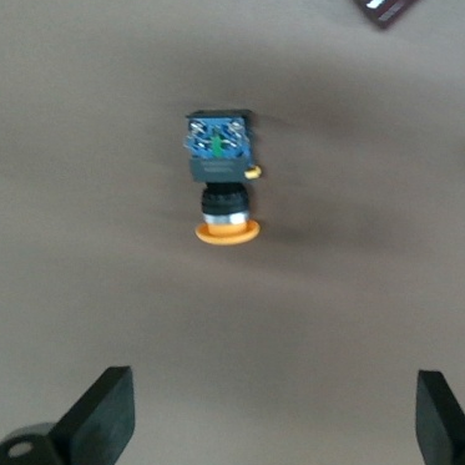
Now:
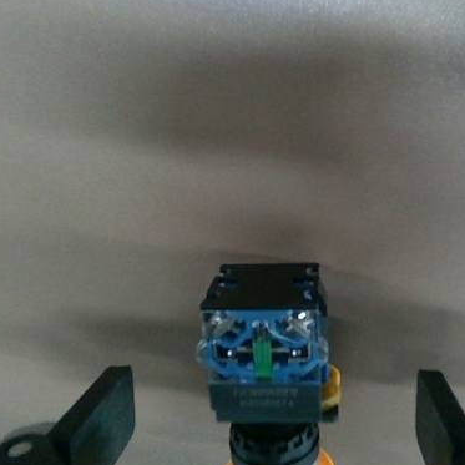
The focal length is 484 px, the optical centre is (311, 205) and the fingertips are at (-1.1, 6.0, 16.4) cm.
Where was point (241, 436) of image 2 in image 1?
[206, 193]
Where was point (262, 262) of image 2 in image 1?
[220, 109]
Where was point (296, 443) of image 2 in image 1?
[234, 197]
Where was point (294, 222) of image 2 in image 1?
[236, 88]
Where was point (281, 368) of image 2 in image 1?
[225, 151]
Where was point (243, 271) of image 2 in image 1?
[209, 109]
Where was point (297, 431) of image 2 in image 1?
[235, 191]
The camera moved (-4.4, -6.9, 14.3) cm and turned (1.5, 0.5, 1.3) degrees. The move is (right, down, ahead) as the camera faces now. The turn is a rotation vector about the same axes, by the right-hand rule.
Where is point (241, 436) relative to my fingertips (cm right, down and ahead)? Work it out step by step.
Same point in image 1: (206, 193)
Lens distortion: small
Corrected for the turn = (206, 193) rotated by (-1.5, -0.5, -1.3) degrees = (201, 208)
Parallax in y = 208 − 436 = -228 px
Pixels from centre = 208 − 205 = 3 px
Depth = (focal length × move down − pixels from centre × move ahead) ÷ parallax = (484 × (-6.9) − 3 × 14.3) ÷ (-228) = (-3339.6 − 42.9) ÷ (-228) = -3382.5 ÷ (-228) = 14.8 cm
Right of the camera = (x − centre x) × depth ÷ focal length = (241 − 311) × 14.8 ÷ 484 = -2.1 cm
Down from the camera = (y − centre y) × depth ÷ focal length = (436 − 205) × 14.8 ÷ 484 = 7.1 cm
From the fingertips = (right, down, depth) − fingertips = (-2.1, 7.1, 14.8) − (-1.1, 6.0, 16.4) = (-1.0, 1.1, -1.6) cm
Would closing now pinch that exact spot? yes
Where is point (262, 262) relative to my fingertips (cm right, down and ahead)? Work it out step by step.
Same point in image 1: (220, 109)
Lens distortion: small
Corrected for the turn = (220, 109) rotated by (-1.5, -0.5, -1.3) degrees = (214, 124)
Parallax in y = 124 − 262 = -138 px
Pixels from centre = 124 − 205 = -81 px
Depth = (focal length × move down − pixels from centre × move ahead) ÷ parallax = (484 × (-6.9) − (-81) × 14.3) ÷ (-138) = (-3339.6 − (-1158.3)) ÷ (-138) = -2181.3 ÷ (-138) = 15.8 cm
Right of the camera = (x − centre x) × depth ÷ focal length = (262 − 311) × 15.8 ÷ 484 = -1.6 cm
Down from the camera = (y − centre y) × depth ÷ focal length = (262 − 205) × 15.8 ÷ 484 = 1.9 cm
From the fingertips = (right, down, depth) − fingertips = (-1.6, 1.9, 15.8) − (-1.1, 6.0, 16.4) = (-0.5, -4.1, -0.6) cm
Would closing now pinch that exact spot? no
